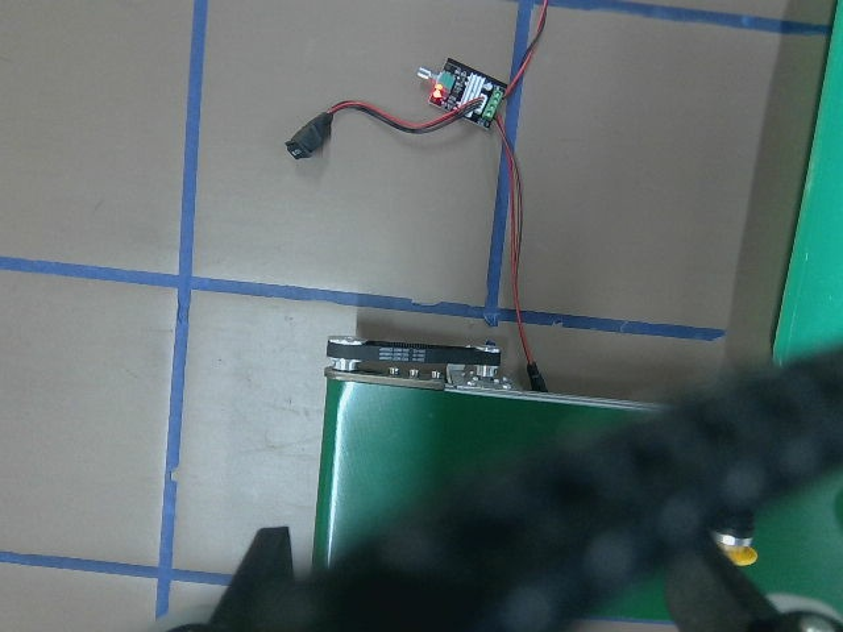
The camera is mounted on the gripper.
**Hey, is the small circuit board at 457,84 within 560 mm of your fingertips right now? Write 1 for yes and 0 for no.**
1

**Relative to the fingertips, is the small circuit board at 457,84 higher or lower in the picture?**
higher

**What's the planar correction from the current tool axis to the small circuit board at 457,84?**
right 9 mm; up 196 mm

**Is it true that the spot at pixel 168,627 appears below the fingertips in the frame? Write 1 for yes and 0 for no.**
1

